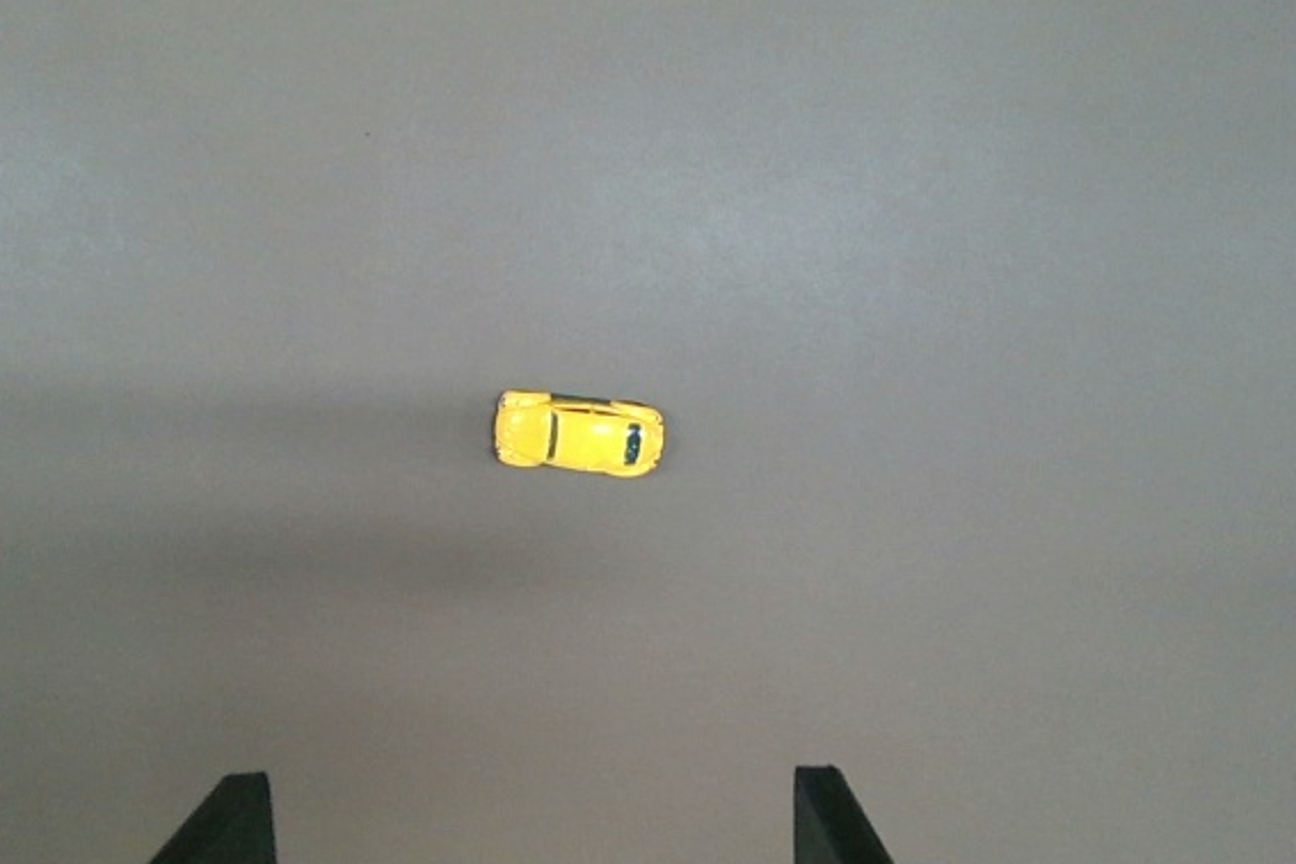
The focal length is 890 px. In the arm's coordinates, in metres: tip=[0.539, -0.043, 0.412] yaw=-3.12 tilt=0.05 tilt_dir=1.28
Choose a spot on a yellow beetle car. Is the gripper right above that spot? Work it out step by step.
Yellow beetle car: at (540, 428)
Going straight down, the gripper lands at: (581, 449)
Offset right in the picture ≈ -0.026 m
Offset up in the picture ≈ 0.013 m
Picture right, in the arm's axes = (cos(yaw), sin(yaw)) = (cos(-3.12), sin(-3.12)) = (-1.000, -0.022)
Picture up, in the arm's axes = (-sin(yaw), cos(yaw)) = (0.022, -1.000)
Move = offset right × picture right + offset up × picture up = -0.026 × (-1.000, -0.022) + 0.013 × (0.022, -1.000) = (0.026, -0.012) m
New position = tip + move = (0.539, -0.043) + (0.026, -0.012) = (0.565, -0.055) m
Distance to move = √(0.026² + (-0.012)²) = 0.029 m
Lined up (within 0.02 m)? 0.029 ≥ 0.02, so no
